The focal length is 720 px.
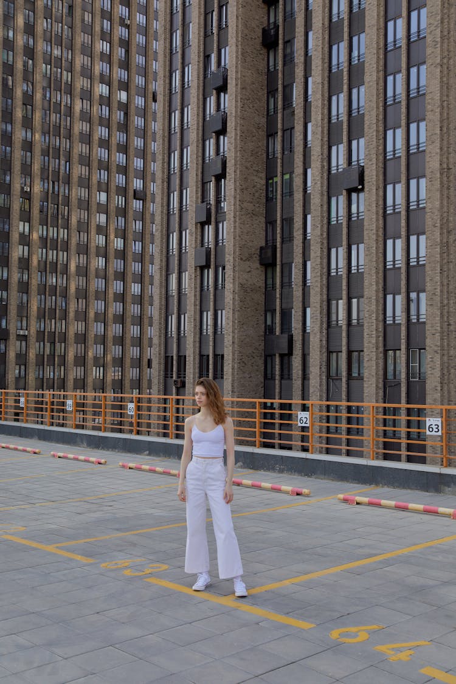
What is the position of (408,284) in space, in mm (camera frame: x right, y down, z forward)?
(10828, -3433, 43062)

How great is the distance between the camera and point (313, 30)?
49250 millimetres

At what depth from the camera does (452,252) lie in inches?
1626

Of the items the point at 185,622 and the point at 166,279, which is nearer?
the point at 185,622

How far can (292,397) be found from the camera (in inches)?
1993

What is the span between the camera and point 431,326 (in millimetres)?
41406

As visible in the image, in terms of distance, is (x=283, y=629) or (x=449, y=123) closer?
(x=283, y=629)

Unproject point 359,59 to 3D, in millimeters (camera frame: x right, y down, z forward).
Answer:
(8629, -18580, 47219)

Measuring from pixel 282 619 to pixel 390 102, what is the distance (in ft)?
143

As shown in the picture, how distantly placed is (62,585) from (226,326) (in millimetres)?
46542

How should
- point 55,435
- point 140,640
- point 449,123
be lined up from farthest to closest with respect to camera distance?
point 449,123
point 55,435
point 140,640

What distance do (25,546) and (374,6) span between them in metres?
44.7

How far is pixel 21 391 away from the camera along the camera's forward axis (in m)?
23.6

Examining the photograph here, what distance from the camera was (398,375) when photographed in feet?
143

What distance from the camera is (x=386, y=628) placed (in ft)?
18.9

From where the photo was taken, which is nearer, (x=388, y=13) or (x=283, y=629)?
(x=283, y=629)

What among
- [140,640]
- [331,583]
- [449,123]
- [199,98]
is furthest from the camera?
[199,98]

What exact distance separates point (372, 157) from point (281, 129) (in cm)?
1044

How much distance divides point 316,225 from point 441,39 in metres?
13.5

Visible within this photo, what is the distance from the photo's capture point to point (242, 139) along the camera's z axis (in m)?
53.8

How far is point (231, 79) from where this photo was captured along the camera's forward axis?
2137 inches

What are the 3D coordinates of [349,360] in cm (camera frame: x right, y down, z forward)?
(782, 118, 4622)

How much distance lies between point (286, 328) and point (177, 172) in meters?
18.5
